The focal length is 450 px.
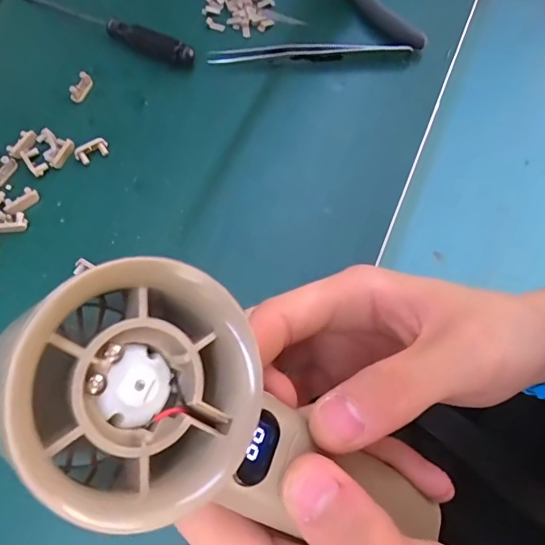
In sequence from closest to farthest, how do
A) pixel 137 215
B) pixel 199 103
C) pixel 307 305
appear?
1. pixel 307 305
2. pixel 137 215
3. pixel 199 103

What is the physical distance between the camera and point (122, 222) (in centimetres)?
25.6

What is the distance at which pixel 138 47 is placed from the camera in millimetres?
287

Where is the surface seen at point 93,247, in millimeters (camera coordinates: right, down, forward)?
(-100, -14, 251)

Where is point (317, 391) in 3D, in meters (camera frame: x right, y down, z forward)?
(0.021, 0.055, 0.208)

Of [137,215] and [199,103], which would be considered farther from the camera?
[199,103]

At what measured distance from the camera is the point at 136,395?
0.11 meters

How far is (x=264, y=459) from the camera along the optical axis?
13.0 centimetres

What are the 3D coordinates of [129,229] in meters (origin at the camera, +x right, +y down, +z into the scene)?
(-0.081, -0.024, 0.254)

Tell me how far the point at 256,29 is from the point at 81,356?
0.906 feet

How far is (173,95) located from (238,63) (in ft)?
0.15

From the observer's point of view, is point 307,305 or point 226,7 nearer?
point 307,305

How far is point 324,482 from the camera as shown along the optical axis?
127 millimetres

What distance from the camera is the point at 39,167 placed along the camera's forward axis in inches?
10.30

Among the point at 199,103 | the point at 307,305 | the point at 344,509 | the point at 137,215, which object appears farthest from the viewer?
the point at 199,103

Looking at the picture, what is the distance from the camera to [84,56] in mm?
290

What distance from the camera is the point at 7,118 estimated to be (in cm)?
27.8

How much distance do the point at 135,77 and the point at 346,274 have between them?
0.660 ft

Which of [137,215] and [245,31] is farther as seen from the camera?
[245,31]

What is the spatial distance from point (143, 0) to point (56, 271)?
0.20 meters

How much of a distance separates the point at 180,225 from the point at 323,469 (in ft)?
0.55

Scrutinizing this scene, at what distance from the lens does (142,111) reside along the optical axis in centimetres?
28.0

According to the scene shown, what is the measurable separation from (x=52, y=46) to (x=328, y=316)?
0.27 meters
